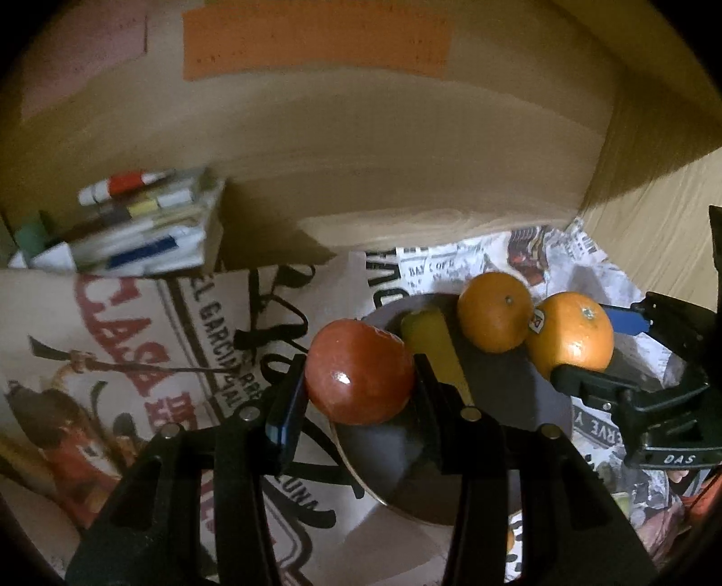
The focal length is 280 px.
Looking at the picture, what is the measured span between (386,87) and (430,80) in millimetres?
41

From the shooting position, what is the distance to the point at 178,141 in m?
0.15

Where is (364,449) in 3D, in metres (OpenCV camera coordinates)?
(0.002, 0.098, 0.151)

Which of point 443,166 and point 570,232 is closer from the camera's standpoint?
point 443,166

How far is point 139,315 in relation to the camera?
103 millimetres

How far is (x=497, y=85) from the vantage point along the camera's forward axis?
187mm

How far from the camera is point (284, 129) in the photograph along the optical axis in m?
0.18

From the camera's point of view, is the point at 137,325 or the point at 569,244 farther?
the point at 569,244

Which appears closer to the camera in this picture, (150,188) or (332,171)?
(150,188)

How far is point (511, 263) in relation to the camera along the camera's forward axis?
0.33m

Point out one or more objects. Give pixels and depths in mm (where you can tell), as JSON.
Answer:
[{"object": "red apple", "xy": [360, 372], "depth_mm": 92}, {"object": "yellow banana", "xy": [436, 345], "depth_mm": 187}, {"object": "orange", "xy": [495, 312], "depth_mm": 188}, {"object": "dark round plate", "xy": [506, 383], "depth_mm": 195}, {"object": "printed paper bag", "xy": [113, 361]}]

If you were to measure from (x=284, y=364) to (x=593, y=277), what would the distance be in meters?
0.46

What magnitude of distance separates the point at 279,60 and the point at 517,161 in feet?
0.87

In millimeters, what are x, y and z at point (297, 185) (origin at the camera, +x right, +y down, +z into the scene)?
(-53, -88, 215)

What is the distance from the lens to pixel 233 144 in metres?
0.17

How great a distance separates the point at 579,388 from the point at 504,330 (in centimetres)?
8.4

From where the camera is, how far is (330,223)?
0.25m

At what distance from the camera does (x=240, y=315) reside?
0.15 metres
